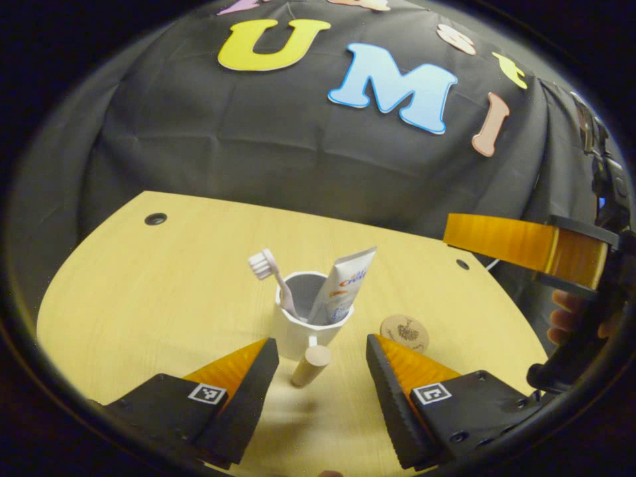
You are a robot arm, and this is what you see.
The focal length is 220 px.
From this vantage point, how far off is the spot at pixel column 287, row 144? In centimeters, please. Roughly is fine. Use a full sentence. The camera sees the spot at pixel column 287, row 144 at a depth of 55 centimeters.
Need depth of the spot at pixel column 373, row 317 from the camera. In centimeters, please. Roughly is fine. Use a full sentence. Looking through the camera, the spot at pixel column 373, row 317 is about 33 centimeters away.
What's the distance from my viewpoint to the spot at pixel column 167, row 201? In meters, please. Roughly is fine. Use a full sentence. The distance between the lens and the spot at pixel column 167, row 201 is 0.52 meters.
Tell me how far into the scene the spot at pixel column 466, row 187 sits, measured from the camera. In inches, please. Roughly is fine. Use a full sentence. In camera coordinates, the spot at pixel column 466, row 187 has a depth of 25 inches.
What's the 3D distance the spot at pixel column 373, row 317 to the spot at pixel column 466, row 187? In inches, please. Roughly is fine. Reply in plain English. Straight-line distance, the spot at pixel column 373, row 317 to the spot at pixel column 466, row 187: 26 inches.
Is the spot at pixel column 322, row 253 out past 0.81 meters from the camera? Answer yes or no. no
